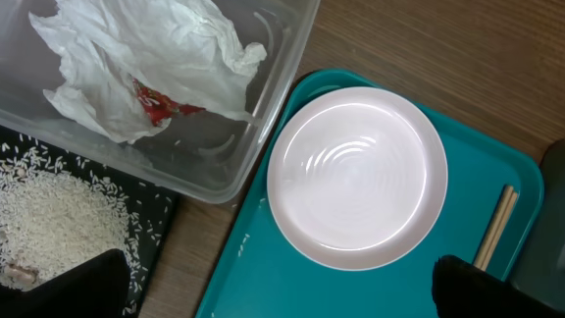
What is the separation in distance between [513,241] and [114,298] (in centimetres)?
40.9

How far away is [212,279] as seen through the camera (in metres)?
0.333

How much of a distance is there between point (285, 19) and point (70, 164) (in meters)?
0.256

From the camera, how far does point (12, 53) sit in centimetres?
29.7

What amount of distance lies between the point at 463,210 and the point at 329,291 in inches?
6.89

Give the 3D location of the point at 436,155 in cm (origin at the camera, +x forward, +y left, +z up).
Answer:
(32.4, -15.7, 0.4)

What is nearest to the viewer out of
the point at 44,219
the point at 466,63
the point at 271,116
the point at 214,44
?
the point at 271,116

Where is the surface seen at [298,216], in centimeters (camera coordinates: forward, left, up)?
(33.4, -1.7, -6.0)

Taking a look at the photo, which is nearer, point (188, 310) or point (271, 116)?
point (271, 116)

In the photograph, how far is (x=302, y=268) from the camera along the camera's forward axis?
0.346 m

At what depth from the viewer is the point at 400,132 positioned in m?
0.329

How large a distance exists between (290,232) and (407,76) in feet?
0.675

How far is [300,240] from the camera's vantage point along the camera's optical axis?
0.331m

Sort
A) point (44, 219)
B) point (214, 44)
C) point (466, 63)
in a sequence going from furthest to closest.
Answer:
point (466, 63), point (44, 219), point (214, 44)

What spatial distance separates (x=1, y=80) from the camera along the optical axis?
298 millimetres

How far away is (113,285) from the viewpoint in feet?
0.287

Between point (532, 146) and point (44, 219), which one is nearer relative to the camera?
point (44, 219)

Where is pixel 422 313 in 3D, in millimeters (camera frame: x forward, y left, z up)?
(364, -160, -177)

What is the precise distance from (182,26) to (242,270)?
248mm

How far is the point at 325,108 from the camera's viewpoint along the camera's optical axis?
32.1 cm

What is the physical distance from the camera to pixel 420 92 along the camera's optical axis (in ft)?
1.116

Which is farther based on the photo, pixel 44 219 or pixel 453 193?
pixel 453 193

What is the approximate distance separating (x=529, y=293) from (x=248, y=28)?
39.9cm
